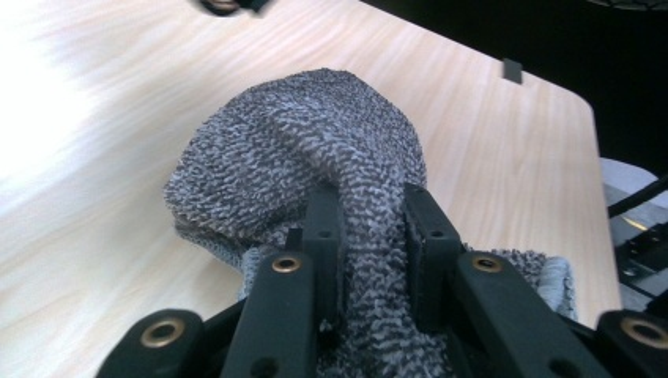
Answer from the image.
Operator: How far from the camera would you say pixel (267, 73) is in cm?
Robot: 26.4cm
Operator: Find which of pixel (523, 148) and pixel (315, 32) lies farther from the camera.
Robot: pixel (315, 32)
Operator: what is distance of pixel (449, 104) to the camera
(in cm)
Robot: 29.4cm
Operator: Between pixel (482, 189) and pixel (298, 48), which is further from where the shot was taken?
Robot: pixel (298, 48)
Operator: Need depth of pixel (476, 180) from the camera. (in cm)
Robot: 23.8cm
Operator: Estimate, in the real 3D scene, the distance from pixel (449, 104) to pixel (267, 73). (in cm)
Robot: 15.5cm
